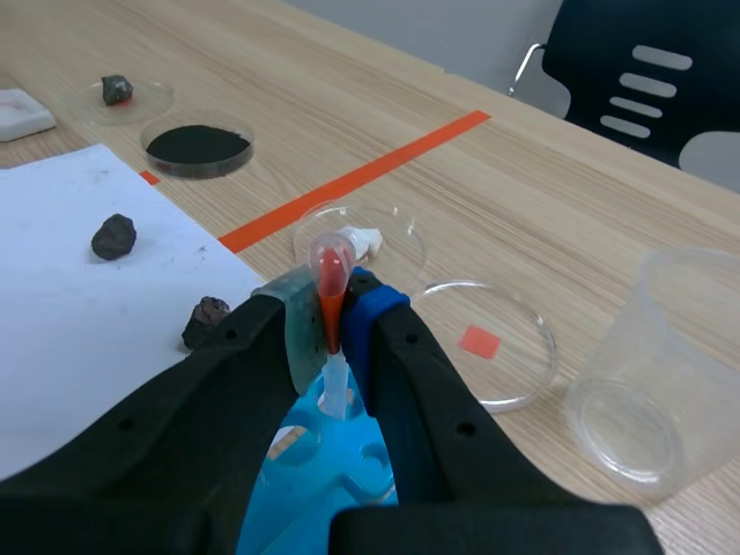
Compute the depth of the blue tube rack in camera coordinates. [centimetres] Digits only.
13.6
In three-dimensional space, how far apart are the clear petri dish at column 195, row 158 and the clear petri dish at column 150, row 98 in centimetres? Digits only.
12.3
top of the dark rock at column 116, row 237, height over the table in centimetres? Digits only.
1.9
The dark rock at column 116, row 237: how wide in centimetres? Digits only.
2.0
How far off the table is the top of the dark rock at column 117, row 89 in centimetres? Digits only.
2.0
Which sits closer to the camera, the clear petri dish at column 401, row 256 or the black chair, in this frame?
clear petri dish
